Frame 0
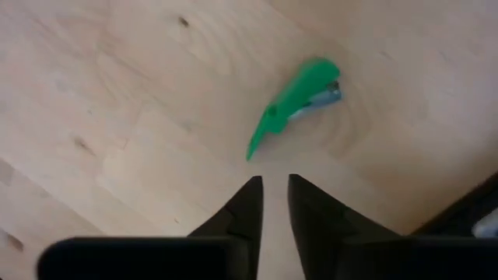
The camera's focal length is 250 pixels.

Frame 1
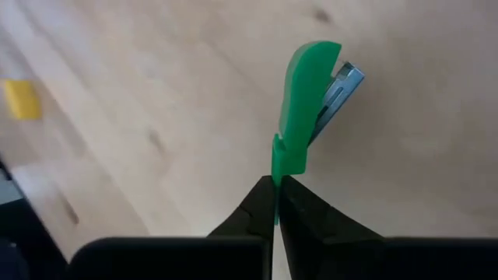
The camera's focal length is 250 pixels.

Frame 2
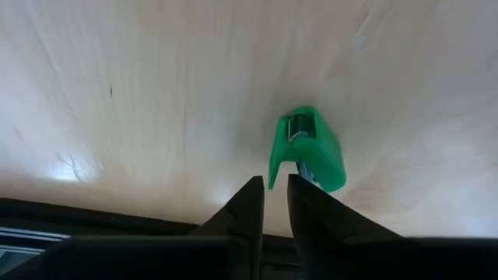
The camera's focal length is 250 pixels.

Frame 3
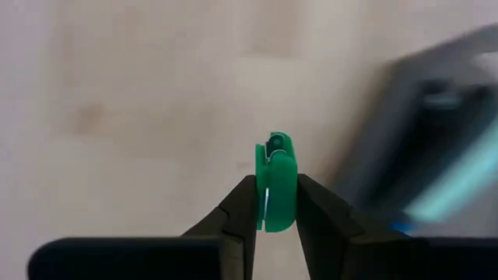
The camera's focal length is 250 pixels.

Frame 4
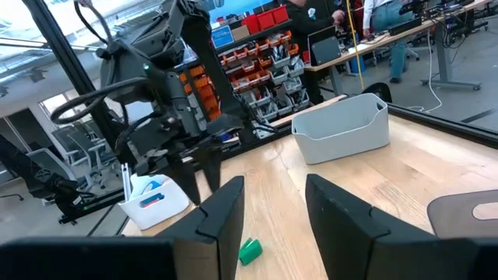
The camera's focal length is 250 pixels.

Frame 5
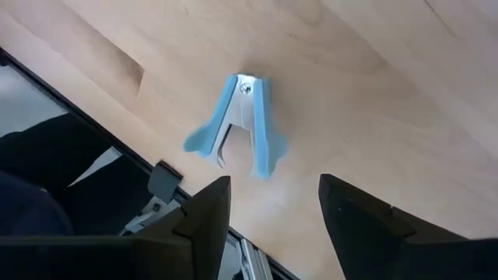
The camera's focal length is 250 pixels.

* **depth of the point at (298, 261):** 22 centimeters
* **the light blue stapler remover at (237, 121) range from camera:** 13 centimeters
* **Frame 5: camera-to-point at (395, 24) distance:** 9 centimeters
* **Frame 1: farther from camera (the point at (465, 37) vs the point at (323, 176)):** the point at (323, 176)
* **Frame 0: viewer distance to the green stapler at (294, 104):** 14 centimeters
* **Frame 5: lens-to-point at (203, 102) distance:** 16 centimeters
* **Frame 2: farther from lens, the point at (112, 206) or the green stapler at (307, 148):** the point at (112, 206)
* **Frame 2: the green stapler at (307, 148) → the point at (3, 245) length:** 24 centimeters
